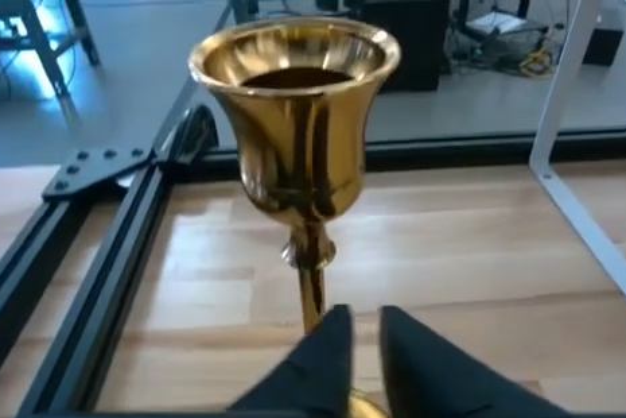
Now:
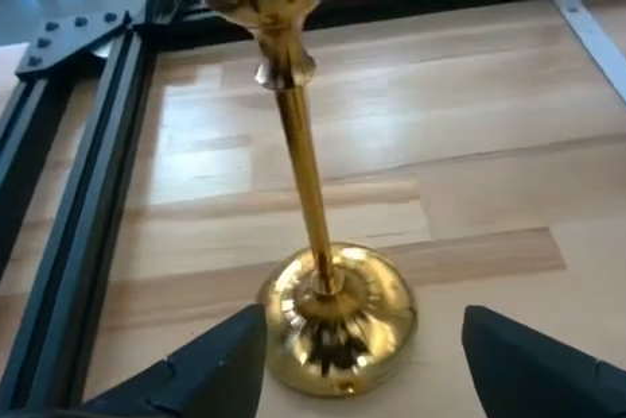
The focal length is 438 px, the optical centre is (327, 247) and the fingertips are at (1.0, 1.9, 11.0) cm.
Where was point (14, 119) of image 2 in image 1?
[31, 236]
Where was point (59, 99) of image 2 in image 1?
[77, 218]
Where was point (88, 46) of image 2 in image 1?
[112, 176]
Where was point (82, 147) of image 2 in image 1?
[92, 270]
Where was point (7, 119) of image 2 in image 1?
[25, 236]
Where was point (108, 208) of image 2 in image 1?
[107, 332]
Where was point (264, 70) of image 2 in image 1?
[290, 252]
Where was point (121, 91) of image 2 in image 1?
[138, 219]
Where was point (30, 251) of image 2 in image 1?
[20, 370]
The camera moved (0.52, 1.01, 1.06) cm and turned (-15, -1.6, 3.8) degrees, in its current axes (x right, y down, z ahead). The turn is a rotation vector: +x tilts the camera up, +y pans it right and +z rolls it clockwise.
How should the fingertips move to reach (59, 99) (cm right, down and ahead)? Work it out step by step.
Same point in image 1: (77, 218)
Lens distortion: small, but the point shifts too little to triangulate reliably
Depth by eye ≈ 26.5 cm
Right of the camera ≈ -16.4 cm
Down from the camera ≈ -9.1 cm
Offset = (right, down, depth) - fingertips = (-16.4, -9.1, 26.5) - (1.0, 1.9, 11.0) = (-17.4, -11.0, 15.5) cm
If I closed now, would that point be between the fingertips? no
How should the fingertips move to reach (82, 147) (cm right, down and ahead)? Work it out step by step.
Same point in image 1: (92, 270)
Lens distortion: small
Without the rotation = (92, 270) rotated by (15, 1.6, -3.8) degrees = (102, 170)
Shift in y = 170 - 147 = 23 px
Pixels from centre = 170 - 247 = -77 px
Depth = (focal length * move down - pixels from centre * move ahead) / shift = (438 * 1.01 - (-77) * 1.06) / 23 = (442.38 - (-81.62)) / 23 = 524 / 23 = 22.8 cm
Right of the camera = (x - centre x) * depth / focal length = (82 - 327) * 22.8 / 438 = -12.8 cm
Down from the camera = (y - centre y) * depth / focal length = (147 - 247) * 22.8 / 438 = -5.2 cm
Offset = (right, down, depth) - fingertips = (-12.8, -5.2, 22.8) - (1.0, 1.9, 11.0) = (-13.8, -7.1, 11.8) cm
If I closed now, would that point be between the fingertips? no
